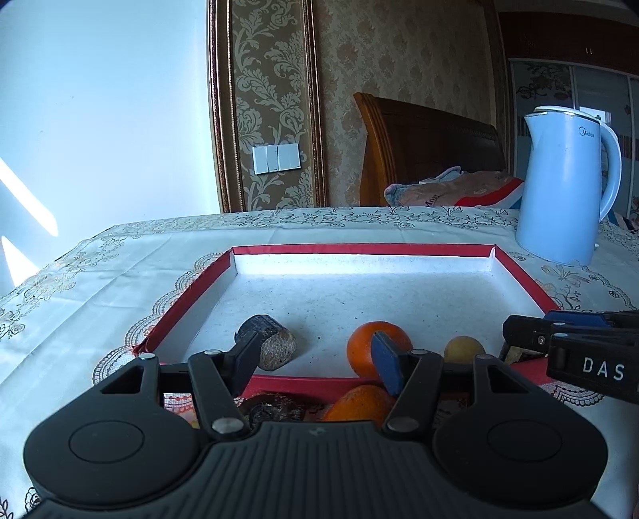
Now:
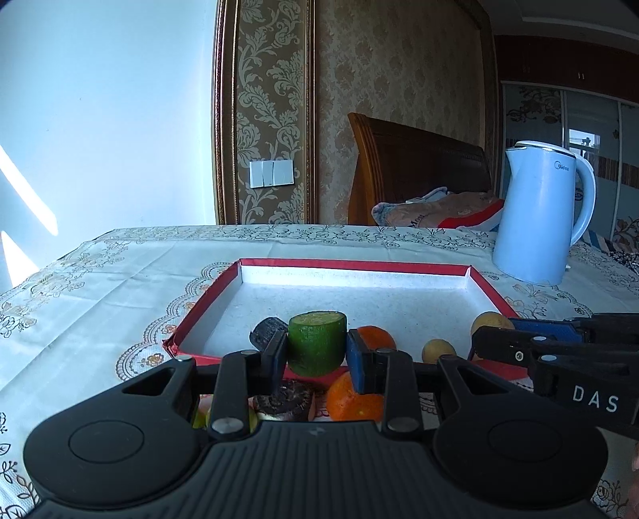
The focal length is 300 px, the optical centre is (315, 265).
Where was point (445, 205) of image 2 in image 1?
[460, 184]
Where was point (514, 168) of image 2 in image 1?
[535, 136]
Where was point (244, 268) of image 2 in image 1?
[237, 258]
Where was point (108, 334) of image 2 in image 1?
[90, 338]
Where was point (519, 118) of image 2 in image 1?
[529, 95]
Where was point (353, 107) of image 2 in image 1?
[358, 87]
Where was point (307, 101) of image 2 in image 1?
[309, 82]
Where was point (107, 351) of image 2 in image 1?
[86, 357]
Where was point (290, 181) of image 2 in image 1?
[297, 165]
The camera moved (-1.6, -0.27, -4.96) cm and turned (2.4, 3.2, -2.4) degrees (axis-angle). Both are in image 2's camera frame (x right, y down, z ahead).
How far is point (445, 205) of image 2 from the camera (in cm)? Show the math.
In image 1: (460, 184)
Lens distortion: too large to triangulate
Depth by eye ≈ 132.7 cm
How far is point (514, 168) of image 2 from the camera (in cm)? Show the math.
In image 1: (535, 136)
Lens distortion: too large to triangulate
Depth by eye ≈ 40.2 cm
